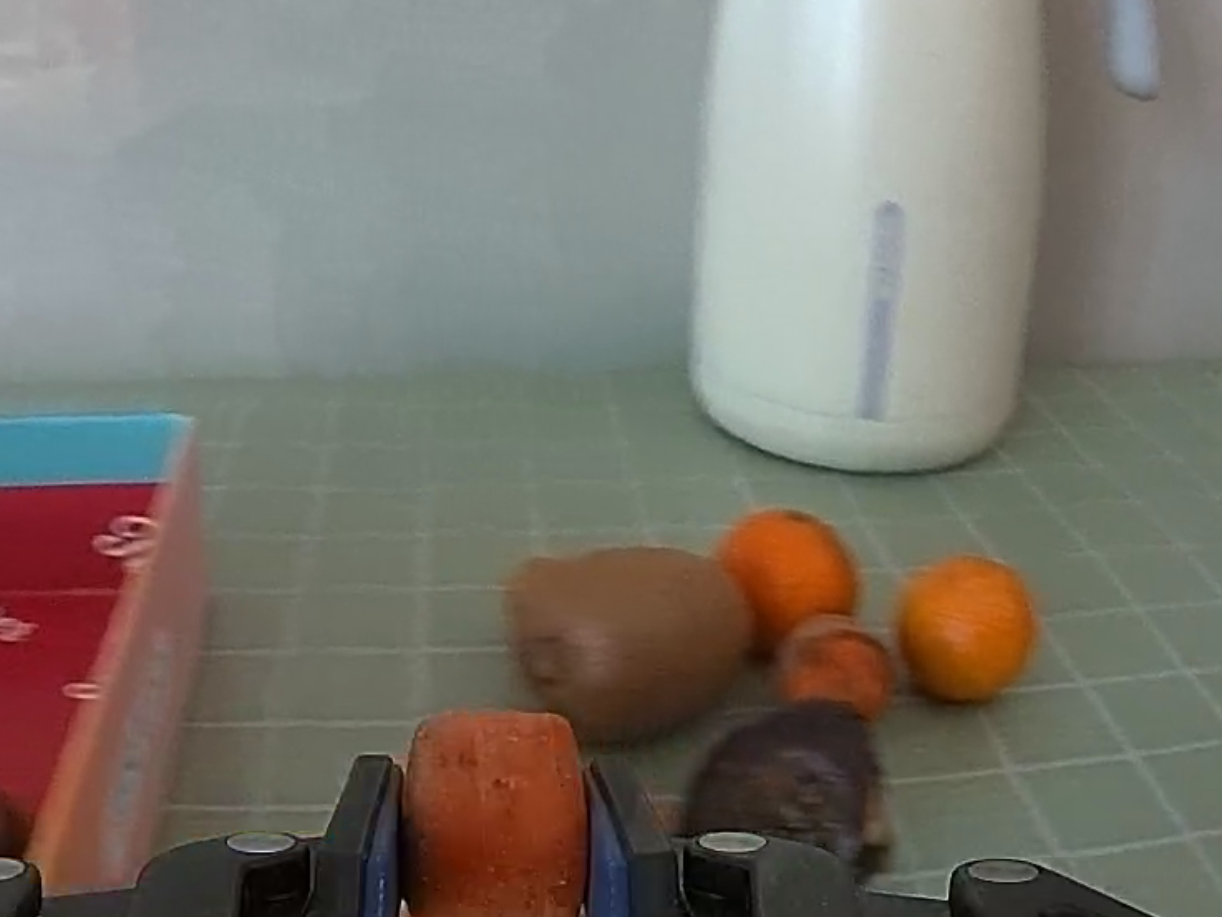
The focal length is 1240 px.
[INFO] width across the kiwi near (627, 644) (meters): 0.060
[INFO] closest to lens, the cream thermos jug near (876, 82) or the kiwi near (627, 644): kiwi
